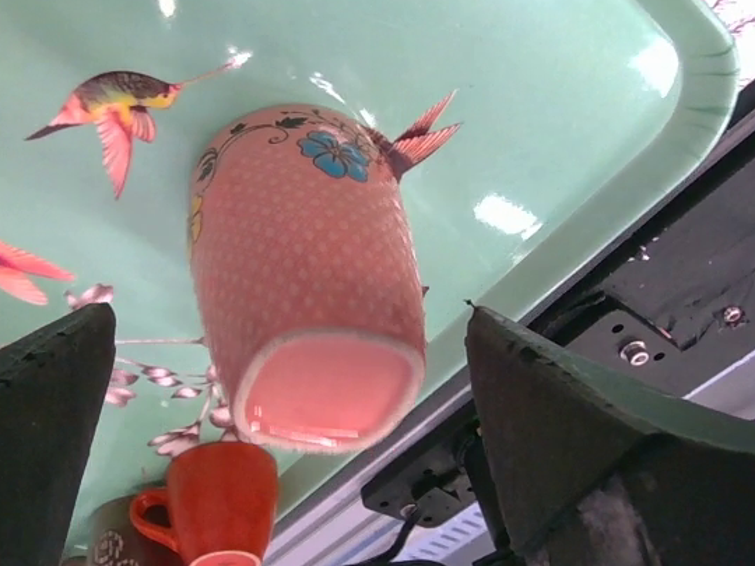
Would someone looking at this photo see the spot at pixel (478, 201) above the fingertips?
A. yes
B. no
A
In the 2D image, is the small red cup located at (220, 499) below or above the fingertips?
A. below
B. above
A
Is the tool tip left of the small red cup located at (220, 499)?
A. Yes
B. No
B
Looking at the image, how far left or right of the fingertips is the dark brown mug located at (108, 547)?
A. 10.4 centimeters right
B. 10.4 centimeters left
B
